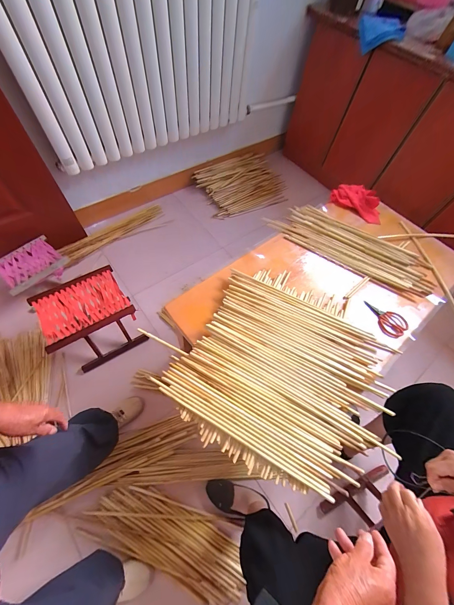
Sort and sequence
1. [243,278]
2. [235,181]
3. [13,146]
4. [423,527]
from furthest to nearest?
[235,181]
[13,146]
[243,278]
[423,527]

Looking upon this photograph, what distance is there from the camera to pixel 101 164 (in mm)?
1175

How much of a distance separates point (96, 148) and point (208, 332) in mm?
1002

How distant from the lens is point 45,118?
3.255ft

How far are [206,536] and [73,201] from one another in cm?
158.5

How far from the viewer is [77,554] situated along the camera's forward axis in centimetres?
77.4

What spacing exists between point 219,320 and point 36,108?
1.108 metres

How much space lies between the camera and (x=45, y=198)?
116.6 centimetres

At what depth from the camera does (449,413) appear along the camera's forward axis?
729mm

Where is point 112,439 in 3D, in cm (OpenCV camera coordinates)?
(-38.5, 46.1, 81.8)

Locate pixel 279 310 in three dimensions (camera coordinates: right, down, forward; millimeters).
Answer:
(165, 26, 769)

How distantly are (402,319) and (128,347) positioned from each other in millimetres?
1076

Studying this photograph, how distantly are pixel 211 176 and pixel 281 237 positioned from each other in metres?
0.893

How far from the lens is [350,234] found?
922 millimetres

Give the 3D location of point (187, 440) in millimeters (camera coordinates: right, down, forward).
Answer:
(-154, 531, 941)

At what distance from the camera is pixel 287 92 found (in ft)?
4.421

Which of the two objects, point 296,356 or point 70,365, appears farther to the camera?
point 70,365

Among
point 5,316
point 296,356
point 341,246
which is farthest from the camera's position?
point 5,316

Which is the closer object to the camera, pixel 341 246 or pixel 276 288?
pixel 276 288

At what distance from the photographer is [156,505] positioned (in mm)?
832

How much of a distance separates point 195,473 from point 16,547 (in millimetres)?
563

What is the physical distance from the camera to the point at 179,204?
61.33 inches

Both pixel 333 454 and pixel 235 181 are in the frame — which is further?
pixel 235 181
